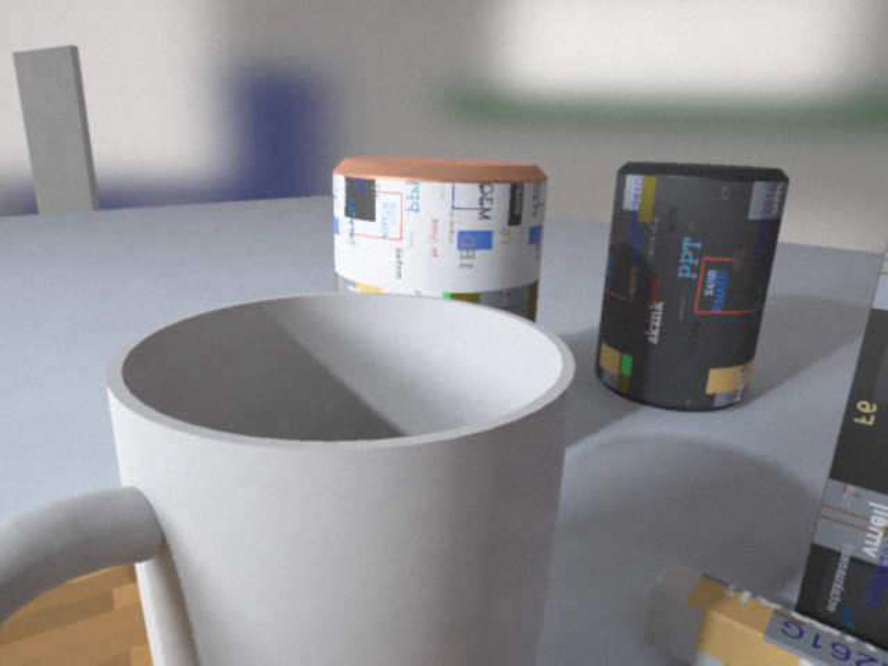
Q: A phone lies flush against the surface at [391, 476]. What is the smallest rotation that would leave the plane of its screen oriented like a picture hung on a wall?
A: 0 deg
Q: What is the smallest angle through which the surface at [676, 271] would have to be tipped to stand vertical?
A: 0 deg
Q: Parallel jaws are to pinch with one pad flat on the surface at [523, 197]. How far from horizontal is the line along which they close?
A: 0 deg
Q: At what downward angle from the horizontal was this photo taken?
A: 18 deg
